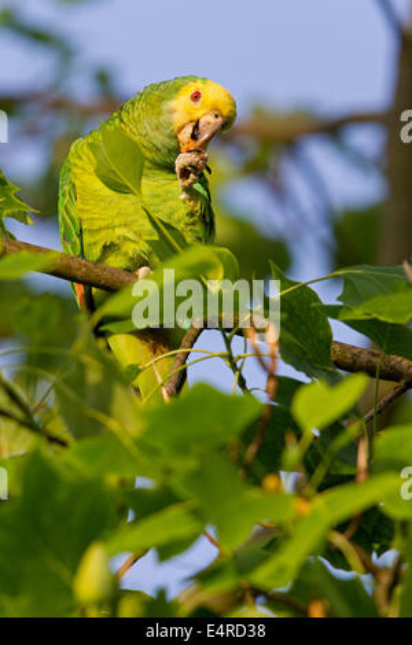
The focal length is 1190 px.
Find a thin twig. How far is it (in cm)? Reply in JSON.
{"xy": [269, 393], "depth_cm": 127.3}
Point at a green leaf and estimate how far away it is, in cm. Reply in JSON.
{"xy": [320, 527], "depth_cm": 110.2}
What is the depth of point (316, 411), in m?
1.146
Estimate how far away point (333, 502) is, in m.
1.118
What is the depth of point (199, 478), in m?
1.115
